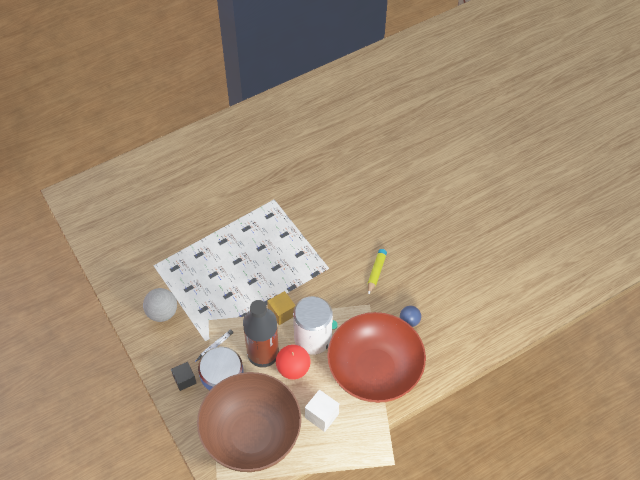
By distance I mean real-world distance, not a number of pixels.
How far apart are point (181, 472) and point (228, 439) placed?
3.274ft

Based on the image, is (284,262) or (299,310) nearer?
(299,310)

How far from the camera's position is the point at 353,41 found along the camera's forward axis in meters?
3.085

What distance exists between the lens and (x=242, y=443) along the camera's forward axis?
1.769 m

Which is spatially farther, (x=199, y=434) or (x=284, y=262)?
(x=284, y=262)

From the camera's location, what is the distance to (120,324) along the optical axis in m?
1.905

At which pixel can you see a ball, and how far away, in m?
[411, 315], 1.872 m

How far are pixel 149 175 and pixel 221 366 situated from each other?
51.1 cm

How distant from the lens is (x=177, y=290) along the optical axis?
1.947 m

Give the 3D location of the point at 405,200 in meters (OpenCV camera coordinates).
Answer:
(0.185, -0.085, 2.068)

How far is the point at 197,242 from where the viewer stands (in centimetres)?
200.9

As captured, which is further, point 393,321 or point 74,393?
point 74,393

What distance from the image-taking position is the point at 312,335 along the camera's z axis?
179.6 cm

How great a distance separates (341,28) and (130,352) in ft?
4.924

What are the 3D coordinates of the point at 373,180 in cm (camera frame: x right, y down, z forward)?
(11.7, -13.0, 209.6)

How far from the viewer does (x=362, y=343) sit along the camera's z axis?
1.877 m

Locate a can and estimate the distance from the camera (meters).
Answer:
(313, 324), 1.783 meters

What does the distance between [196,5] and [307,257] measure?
199.5 cm

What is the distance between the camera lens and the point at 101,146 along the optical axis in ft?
10.896
